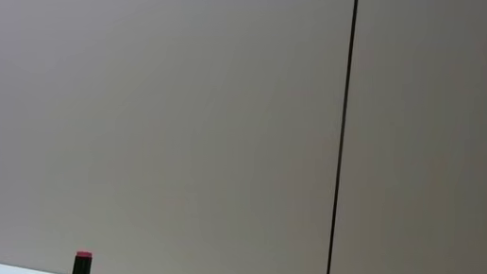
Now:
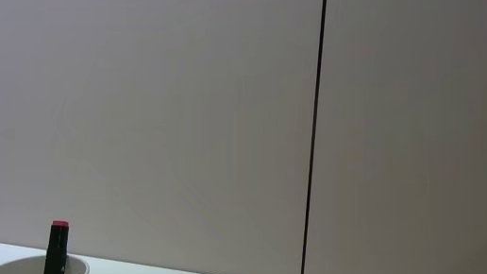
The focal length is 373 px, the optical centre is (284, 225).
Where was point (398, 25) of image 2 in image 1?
[425, 56]
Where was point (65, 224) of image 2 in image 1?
[89, 255]
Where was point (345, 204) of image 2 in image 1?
[370, 236]
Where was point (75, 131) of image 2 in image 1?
[100, 161]
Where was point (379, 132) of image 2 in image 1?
[406, 163]
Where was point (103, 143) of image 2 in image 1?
[127, 172]
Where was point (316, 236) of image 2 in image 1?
[339, 268]
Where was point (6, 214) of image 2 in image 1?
[30, 241]
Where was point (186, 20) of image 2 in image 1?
[212, 53]
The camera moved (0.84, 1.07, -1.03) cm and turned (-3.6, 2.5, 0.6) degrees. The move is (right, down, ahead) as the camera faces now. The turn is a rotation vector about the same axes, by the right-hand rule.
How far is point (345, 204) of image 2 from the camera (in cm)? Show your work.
In image 1: (370, 236)
Lens distortion: small
Corrected for the turn = (370, 236) rotated by (3.6, -2.5, -0.6) degrees = (353, 212)
Parallax in x = 353 - 345 = 8 px, too small to triangulate
Depth by eye ≈ 50.1 cm
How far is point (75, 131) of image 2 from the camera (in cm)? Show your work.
In image 1: (100, 161)
Lens distortion: small
Corrected for the turn = (100, 161) rotated by (3.6, -2.5, -0.6) degrees = (76, 137)
Parallax in y = 137 - 131 = 6 px, too small to triangulate
Depth by eye ≈ 55.3 cm
